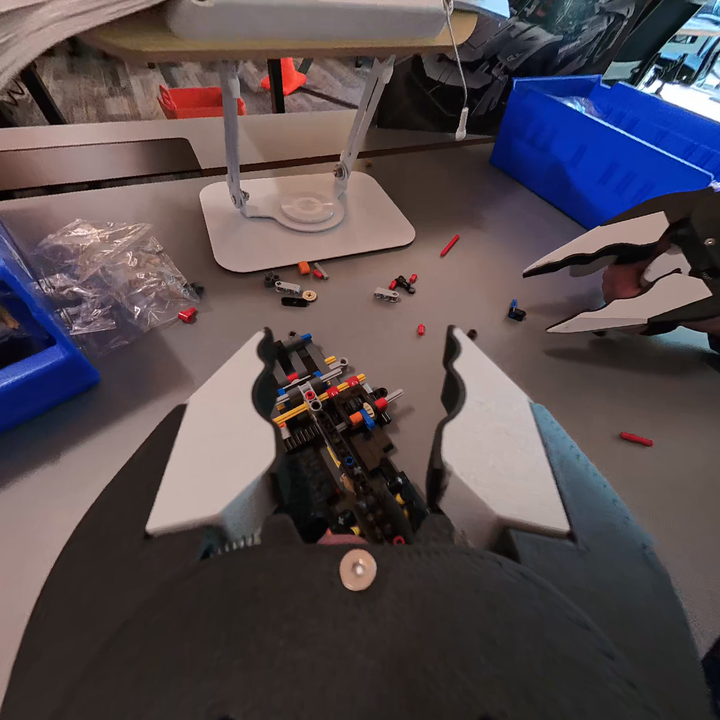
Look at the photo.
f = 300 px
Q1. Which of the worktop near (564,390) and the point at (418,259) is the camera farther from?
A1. the point at (418,259)

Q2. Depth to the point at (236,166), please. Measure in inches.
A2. 11.1 inches

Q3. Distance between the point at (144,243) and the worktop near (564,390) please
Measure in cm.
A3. 41.3 centimetres

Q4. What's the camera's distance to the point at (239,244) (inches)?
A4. 12.4 inches

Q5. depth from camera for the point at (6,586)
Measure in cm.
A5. 15.4 centimetres

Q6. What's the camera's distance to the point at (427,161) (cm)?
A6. 47.8 centimetres

